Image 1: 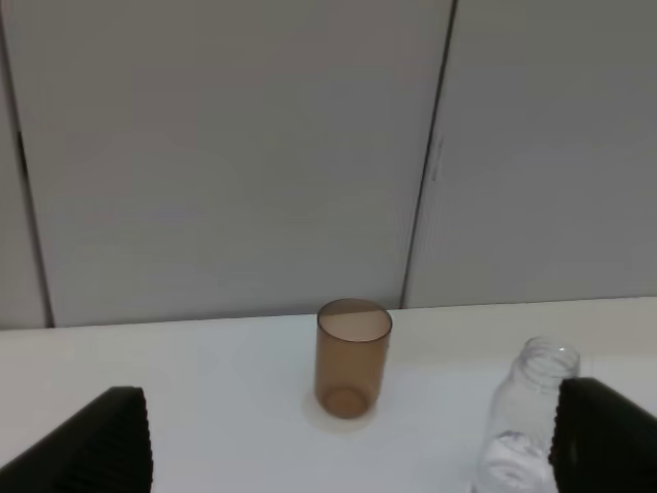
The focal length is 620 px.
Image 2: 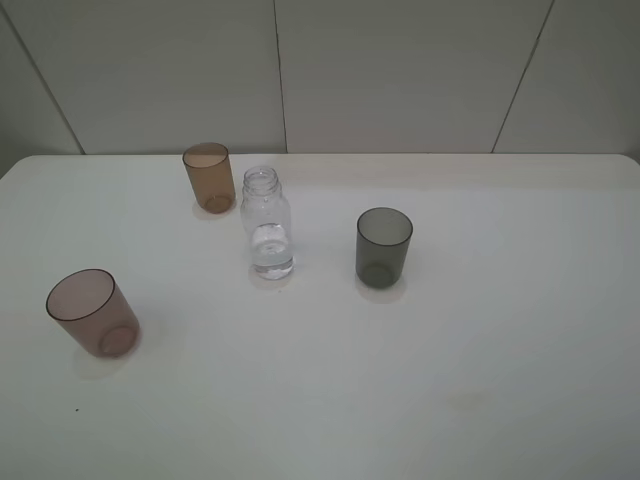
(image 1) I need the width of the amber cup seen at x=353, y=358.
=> ~0.061 metres
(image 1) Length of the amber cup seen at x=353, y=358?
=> ~0.110 metres
